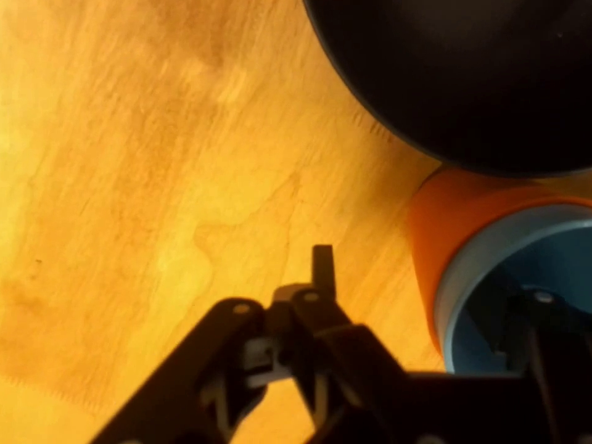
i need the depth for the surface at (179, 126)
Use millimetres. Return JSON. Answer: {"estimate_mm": 214}
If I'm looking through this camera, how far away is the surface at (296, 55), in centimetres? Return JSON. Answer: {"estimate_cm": 20.2}
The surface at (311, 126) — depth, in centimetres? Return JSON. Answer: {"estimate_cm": 21.3}
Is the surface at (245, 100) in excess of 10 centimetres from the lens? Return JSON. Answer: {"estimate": true}
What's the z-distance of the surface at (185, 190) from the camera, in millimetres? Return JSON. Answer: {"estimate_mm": 226}
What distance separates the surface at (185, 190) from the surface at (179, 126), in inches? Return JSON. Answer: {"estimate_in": 1.2}
